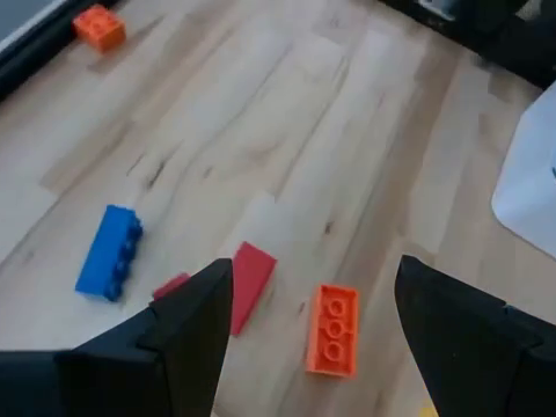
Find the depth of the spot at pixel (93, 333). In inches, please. I'd estimate 10.5 inches.
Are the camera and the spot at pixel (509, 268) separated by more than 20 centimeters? yes
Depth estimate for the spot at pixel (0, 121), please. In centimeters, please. Somewhere near 31.4 centimeters.
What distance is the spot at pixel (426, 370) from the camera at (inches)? Roughly 3.4 inches from the viewpoint.
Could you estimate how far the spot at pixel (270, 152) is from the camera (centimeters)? The depth is 35.8 centimeters.
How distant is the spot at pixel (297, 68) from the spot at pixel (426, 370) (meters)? Around 0.373 meters.
